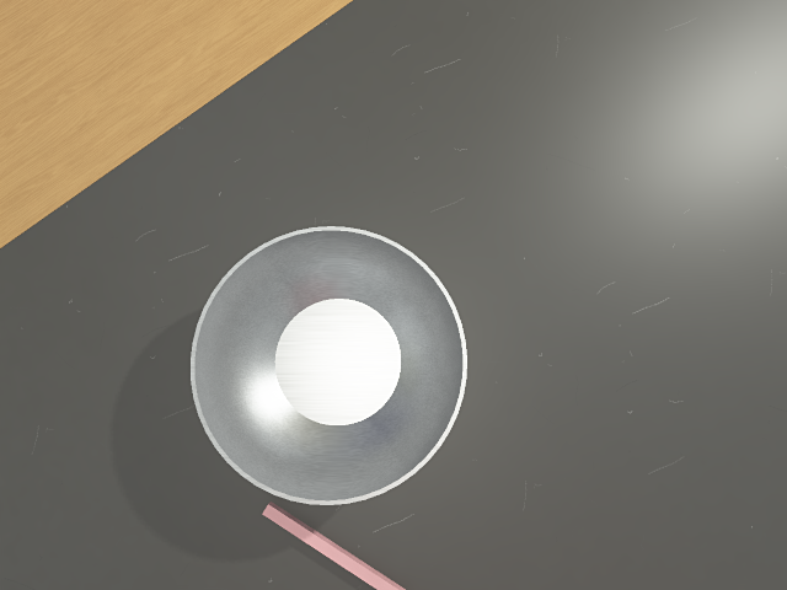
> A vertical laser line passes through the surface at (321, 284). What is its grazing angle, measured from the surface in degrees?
52 degrees.
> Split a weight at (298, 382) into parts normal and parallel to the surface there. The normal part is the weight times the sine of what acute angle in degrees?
90 degrees.
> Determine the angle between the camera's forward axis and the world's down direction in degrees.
8 degrees.
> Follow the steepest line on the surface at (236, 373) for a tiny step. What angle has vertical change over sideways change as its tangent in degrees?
48 degrees.
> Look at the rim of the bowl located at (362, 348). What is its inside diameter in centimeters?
17.7 cm.
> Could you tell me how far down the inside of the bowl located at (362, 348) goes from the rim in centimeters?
6.0 cm.
